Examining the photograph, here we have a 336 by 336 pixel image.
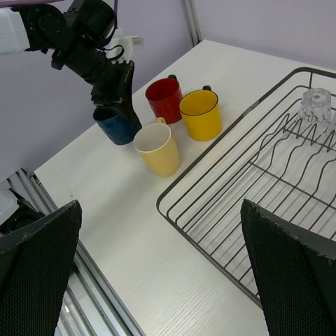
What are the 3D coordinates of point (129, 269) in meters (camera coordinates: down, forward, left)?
(0.187, 0.499, 0.070)

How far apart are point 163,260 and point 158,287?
4.6 centimetres

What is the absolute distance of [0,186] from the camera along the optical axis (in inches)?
18.17

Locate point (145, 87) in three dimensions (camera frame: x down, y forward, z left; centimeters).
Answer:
(-25.4, 86.0, 7.0)

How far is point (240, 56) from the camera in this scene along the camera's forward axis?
812 mm

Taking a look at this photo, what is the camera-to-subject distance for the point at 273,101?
0.653 metres

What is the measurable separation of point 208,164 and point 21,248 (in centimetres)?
52.8

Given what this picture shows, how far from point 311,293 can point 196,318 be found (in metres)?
0.392

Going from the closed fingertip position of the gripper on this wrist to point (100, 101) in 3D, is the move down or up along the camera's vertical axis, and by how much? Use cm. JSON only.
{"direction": "up", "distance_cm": 15.2}

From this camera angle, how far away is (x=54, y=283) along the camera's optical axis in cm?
11.0

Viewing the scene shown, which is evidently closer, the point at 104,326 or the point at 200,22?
the point at 104,326

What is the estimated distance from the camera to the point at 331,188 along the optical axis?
1.567 ft

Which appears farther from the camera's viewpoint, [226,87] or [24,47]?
[226,87]

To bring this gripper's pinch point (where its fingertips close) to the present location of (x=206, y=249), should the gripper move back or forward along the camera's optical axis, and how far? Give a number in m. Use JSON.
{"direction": "forward", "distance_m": 0.329}

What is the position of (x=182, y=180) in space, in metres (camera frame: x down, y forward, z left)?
(0.026, 0.588, -0.032)

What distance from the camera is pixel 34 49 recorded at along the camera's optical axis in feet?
1.284

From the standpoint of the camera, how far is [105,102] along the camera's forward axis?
527mm

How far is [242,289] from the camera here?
405 mm

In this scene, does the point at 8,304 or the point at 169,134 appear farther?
the point at 169,134

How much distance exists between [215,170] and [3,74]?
55.8 centimetres

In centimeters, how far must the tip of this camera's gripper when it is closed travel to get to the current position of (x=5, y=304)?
8.6

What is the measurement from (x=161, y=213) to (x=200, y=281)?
0.146 m

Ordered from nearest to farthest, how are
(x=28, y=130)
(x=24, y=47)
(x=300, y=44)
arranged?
(x=24, y=47)
(x=300, y=44)
(x=28, y=130)

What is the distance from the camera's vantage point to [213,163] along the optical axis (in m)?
0.592

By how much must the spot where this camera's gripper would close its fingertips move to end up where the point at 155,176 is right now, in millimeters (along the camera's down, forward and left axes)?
(-3, 470, 23)

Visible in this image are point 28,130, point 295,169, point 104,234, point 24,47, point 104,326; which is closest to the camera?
point 24,47

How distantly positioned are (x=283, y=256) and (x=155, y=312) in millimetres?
404
